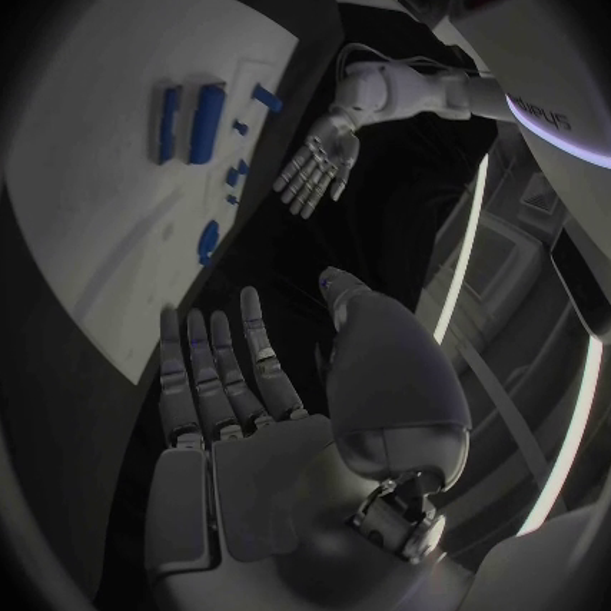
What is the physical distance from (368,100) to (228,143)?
0.947 ft

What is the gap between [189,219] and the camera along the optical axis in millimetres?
257

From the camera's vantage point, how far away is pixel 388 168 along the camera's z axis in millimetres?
959

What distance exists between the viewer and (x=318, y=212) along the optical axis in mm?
903

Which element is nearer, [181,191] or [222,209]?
[181,191]

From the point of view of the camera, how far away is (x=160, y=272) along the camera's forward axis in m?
0.231

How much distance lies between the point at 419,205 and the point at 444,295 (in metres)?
2.161

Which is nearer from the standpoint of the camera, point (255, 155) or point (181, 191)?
point (181, 191)

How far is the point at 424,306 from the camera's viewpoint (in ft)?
9.300

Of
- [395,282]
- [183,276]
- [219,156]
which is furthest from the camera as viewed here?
[395,282]

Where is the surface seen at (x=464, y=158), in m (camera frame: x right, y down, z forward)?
(1.203, -0.902, 0.999)

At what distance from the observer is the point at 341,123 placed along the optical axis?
0.335 metres

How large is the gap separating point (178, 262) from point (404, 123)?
135.6 centimetres

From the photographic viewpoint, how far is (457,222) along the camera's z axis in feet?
8.574

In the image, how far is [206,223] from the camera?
1.114 feet

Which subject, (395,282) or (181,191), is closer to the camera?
(181,191)

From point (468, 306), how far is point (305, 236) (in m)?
2.458

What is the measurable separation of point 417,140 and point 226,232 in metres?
1.246

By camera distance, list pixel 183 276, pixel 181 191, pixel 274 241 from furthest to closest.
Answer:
1. pixel 274 241
2. pixel 183 276
3. pixel 181 191

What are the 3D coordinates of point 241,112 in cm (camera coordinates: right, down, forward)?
(-9.7, -23.1, 22.4)

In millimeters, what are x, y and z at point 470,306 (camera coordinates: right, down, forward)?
(2175, 16, 1998)

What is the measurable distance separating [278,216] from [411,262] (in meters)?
0.841

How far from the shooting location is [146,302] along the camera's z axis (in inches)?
8.64
